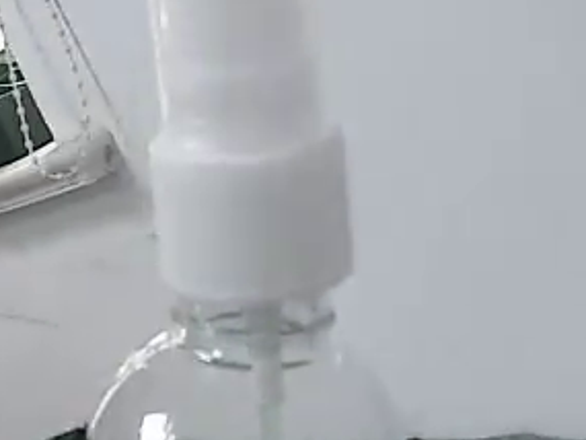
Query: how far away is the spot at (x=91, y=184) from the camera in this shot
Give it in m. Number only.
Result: 0.762
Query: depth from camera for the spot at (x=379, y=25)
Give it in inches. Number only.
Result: 21.9
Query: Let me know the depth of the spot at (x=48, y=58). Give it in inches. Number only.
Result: 28.8
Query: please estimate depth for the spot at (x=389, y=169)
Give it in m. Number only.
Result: 0.595
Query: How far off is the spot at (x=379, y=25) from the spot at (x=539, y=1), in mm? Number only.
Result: 99
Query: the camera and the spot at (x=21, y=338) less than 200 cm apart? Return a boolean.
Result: true
